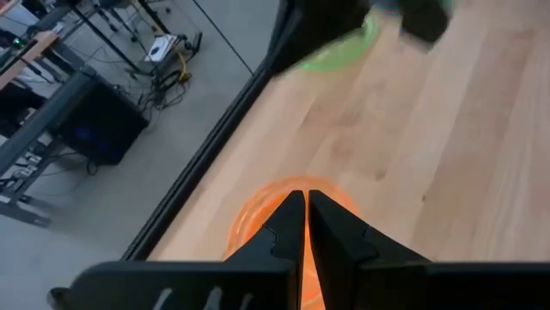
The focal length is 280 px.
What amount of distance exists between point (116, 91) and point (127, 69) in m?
0.913

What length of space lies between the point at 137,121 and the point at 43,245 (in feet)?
3.945

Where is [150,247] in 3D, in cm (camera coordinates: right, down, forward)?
(-18.1, 12.7, 39.5)

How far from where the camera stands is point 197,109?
2.285 m

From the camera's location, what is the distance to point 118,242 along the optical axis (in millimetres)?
1820

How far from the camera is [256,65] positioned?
225.7 cm

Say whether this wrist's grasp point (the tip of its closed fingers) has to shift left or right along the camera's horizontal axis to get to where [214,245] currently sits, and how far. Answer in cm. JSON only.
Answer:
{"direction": "left", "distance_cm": 9.1}

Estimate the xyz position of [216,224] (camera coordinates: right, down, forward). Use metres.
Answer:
(-0.081, 0.089, 0.374)

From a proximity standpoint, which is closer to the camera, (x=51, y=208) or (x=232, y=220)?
(x=232, y=220)

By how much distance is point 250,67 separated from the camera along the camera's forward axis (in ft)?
7.488

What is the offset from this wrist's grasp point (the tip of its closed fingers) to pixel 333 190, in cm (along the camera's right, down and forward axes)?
(5.5, 1.9, 21.8)

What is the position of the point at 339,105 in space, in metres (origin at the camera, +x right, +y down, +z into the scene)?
(0.089, -0.074, 0.396)

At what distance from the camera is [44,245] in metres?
2.160

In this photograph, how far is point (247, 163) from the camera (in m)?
0.413

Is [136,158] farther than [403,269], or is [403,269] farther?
[136,158]

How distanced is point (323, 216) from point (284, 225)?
14mm

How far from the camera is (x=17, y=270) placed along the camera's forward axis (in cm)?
212.2

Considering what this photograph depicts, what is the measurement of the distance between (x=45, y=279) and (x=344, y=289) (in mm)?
2610

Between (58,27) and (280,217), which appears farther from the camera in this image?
(58,27)

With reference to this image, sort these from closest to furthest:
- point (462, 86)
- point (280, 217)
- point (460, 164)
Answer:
point (280, 217), point (460, 164), point (462, 86)

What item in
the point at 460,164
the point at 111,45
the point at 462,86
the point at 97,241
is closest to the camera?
the point at 460,164

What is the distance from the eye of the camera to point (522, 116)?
0.921ft

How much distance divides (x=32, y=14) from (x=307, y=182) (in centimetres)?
341.9

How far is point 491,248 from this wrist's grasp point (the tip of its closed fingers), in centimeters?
22.0

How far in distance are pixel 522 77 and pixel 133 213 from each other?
2.103m

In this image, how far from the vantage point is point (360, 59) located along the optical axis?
429mm

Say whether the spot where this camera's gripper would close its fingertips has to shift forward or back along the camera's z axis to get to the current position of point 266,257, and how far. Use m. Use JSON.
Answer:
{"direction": "back", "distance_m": 0.051}
